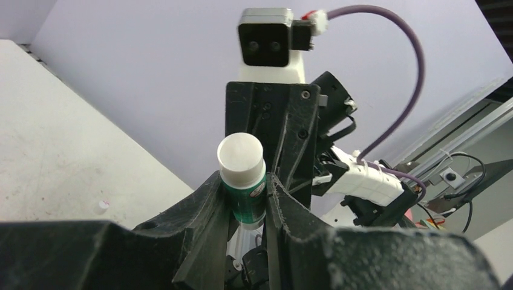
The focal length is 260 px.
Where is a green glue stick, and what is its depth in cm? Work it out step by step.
Location: (239, 149)
Edges: (224, 184), (265, 178)
Size in the image = sqrt((265 - 224)**2 + (184 - 178)**2) = 41 px
True size ~ 1.7 cm
Depth = focal length * true size / size in the image = 260 * 1.7 / 41 = 10.8 cm
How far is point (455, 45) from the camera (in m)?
0.733
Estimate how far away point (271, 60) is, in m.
0.221
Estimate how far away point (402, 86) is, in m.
0.774
